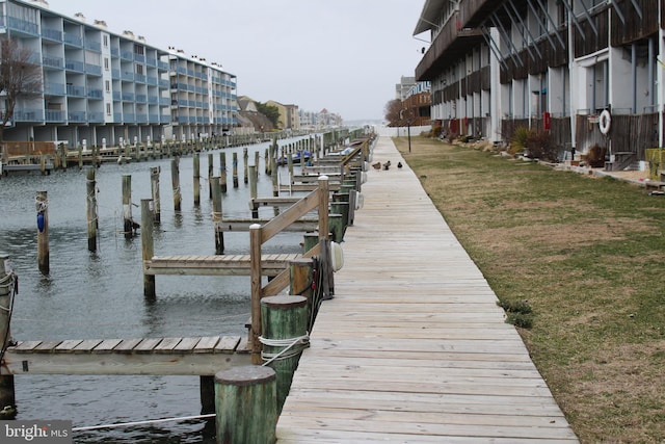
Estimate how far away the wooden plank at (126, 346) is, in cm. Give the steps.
Edges: (113, 349), (142, 339)
Actual size: about 33.8 cm
Apparent size = sqrt((142 - 113)^2 + (349 - 339)^2) = 31 px
Focal length: about 820 px
Distance = focal length * actual size / apparent size = 820 * 33.8 / 31 = 894.1 cm
